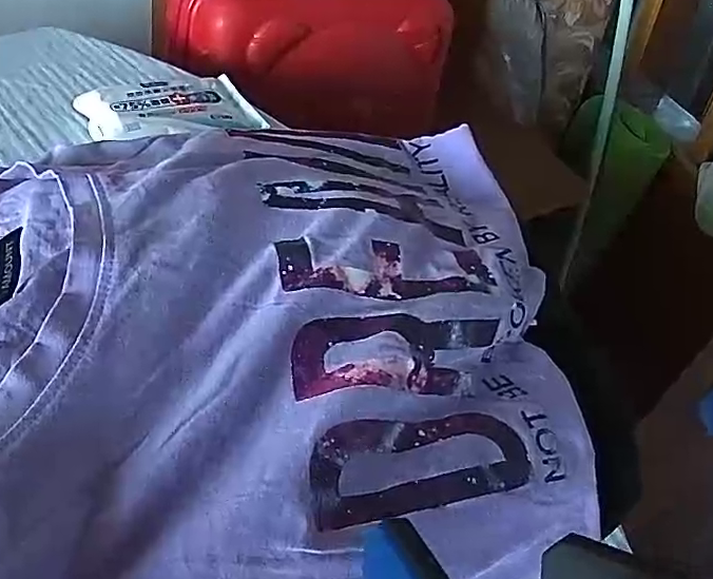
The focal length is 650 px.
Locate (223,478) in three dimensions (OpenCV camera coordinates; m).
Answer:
(-0.036, 0.052, 0.171)

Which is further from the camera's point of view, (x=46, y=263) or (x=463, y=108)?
(x=463, y=108)

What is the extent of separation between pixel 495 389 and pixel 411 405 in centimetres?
4.1

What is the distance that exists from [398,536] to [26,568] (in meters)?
0.093

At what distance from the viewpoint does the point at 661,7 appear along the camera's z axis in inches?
37.88

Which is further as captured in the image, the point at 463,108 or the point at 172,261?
the point at 463,108

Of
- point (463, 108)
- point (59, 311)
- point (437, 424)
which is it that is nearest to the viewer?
point (59, 311)

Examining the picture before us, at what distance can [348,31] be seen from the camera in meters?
0.557

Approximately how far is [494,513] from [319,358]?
7.7cm

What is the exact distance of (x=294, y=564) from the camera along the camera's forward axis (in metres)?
0.161

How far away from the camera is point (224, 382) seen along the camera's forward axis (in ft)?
0.619

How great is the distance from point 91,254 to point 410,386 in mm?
111

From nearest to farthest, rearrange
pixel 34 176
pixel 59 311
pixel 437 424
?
pixel 59 311
pixel 437 424
pixel 34 176

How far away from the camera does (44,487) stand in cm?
14.9

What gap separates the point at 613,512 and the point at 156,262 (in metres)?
0.196

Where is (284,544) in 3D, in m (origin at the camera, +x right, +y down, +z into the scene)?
(-0.017, 0.067, 0.163)

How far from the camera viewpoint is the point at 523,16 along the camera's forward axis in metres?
0.891

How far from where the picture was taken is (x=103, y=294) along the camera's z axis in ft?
0.621

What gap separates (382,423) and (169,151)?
5.77 inches

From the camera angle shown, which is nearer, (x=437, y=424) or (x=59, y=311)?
(x=59, y=311)

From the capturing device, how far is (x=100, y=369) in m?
0.176

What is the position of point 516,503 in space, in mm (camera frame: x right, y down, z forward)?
(57, 69, 207)

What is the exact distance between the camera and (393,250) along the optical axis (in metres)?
0.238
